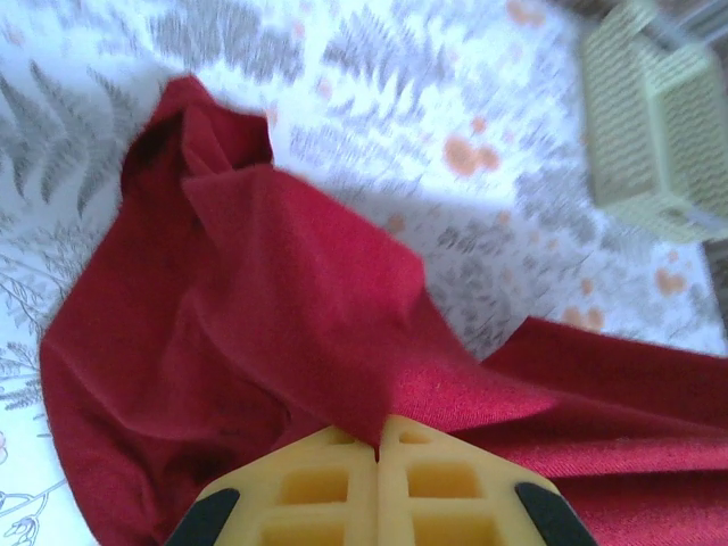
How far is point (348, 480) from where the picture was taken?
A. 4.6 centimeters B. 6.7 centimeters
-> B
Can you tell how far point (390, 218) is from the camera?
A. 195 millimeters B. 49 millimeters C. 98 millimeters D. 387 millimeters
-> D
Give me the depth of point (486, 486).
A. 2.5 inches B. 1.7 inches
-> A
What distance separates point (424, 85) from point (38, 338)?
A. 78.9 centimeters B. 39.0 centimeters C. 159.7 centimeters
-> B
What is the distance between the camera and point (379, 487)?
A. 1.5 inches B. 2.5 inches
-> B
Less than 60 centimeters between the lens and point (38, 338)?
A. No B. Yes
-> B
